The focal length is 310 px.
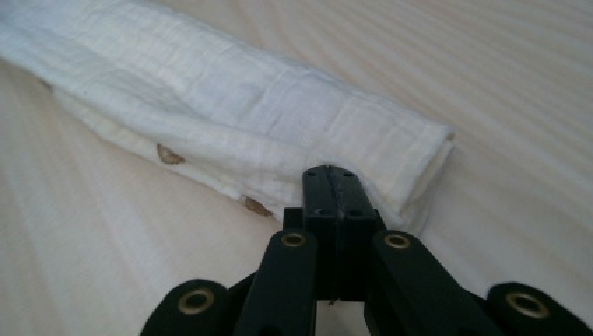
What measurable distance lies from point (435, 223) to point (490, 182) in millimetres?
33

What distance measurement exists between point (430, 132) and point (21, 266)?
0.525 ft

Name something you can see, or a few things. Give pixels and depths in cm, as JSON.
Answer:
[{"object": "cloth", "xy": [210, 105], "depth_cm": 12.6}]

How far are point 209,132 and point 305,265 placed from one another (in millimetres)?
61

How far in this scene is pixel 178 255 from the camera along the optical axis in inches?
4.55

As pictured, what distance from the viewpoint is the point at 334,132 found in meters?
0.111

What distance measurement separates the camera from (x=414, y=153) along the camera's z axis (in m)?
0.095

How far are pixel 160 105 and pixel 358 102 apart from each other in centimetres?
7.8

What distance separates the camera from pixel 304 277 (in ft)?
0.191

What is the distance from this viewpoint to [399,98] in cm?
14.0

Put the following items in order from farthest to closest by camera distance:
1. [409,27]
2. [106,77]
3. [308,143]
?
[409,27]
[106,77]
[308,143]

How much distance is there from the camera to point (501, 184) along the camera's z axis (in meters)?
0.118

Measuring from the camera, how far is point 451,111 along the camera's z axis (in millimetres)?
135

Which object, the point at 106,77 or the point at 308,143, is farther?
the point at 106,77

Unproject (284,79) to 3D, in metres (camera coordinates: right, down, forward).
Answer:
(-0.005, -0.039, 0.132)

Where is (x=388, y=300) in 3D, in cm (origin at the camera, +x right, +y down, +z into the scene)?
(1.9, 2.8, 6.4)

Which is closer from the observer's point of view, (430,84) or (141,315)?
(141,315)

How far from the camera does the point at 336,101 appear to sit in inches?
4.78
